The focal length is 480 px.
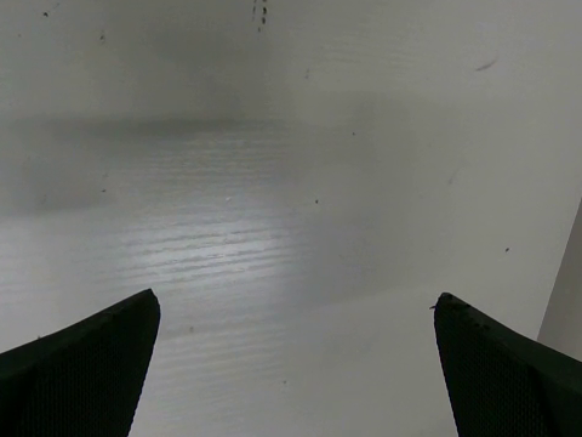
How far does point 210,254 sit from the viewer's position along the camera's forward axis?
0.205m

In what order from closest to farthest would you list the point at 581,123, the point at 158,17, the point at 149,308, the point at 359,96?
the point at 149,308, the point at 158,17, the point at 359,96, the point at 581,123

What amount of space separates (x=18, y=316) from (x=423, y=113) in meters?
0.192

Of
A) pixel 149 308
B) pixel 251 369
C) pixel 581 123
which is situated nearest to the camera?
pixel 149 308

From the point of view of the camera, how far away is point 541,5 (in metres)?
0.233

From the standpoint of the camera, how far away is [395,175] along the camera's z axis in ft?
0.760

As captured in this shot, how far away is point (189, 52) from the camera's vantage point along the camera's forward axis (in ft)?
0.570

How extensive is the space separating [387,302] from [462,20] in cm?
14.6

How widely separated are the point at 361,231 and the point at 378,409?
0.128 meters

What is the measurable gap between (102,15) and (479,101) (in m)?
0.175

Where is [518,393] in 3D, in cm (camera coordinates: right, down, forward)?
(4.3, 3.3, 8.5)

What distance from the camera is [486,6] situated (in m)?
0.220

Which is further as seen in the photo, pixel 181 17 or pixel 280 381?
pixel 280 381

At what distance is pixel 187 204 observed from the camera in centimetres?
19.3

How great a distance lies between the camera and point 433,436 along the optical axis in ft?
1.076

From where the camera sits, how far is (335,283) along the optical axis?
23.9cm

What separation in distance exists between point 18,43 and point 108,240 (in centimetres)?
7.2

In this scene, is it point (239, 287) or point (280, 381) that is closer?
point (239, 287)

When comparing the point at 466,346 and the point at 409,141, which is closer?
the point at 466,346

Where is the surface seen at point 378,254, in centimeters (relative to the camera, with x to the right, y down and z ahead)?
(4.6, 1.9, 24.5)

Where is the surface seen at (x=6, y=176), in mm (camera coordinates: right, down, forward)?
(-95, -14, 163)

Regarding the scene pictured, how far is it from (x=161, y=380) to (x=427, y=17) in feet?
0.658

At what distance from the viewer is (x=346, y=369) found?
0.870ft
